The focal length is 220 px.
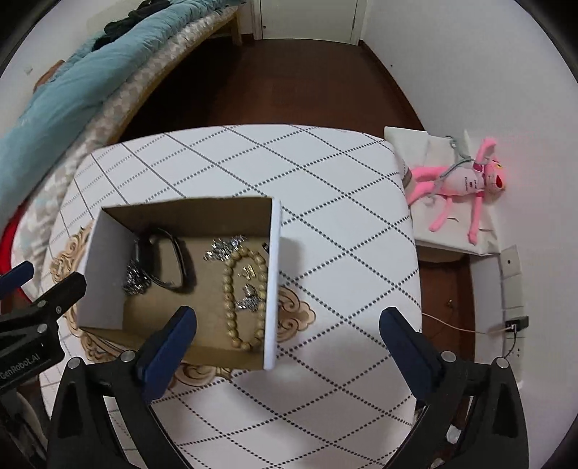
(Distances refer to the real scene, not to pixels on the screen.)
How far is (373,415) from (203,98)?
136.0 centimetres

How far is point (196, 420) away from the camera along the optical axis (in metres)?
0.157

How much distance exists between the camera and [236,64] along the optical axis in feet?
3.630

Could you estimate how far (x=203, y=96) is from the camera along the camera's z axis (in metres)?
0.966

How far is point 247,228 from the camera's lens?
205mm

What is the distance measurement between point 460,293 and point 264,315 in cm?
76.3

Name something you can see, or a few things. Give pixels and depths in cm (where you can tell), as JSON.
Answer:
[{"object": "wooden bead bracelet", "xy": [244, 299]}, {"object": "table", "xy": [325, 224], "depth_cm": 22.8}, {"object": "silver chain", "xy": [135, 279]}, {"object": "open cardboard box", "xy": [274, 281], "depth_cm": 13.7}, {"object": "black wristband", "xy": [162, 258], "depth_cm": 21.1}, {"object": "pink plush toy", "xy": [466, 184], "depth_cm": 46.3}]

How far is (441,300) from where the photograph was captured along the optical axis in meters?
0.613

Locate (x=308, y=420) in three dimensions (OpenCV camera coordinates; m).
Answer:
(0.020, 0.165, 0.162)

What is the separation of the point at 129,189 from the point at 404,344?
33.7 cm

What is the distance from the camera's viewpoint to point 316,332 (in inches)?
7.55

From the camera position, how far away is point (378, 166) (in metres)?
0.256

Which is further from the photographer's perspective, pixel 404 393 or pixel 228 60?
pixel 228 60

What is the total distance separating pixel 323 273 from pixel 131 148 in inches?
13.81

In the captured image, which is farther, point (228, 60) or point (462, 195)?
point (228, 60)

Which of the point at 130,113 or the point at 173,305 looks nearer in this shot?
the point at 173,305

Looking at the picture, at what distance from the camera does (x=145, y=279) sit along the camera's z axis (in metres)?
0.199

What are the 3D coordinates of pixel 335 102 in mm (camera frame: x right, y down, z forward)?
(241, -721, 943)
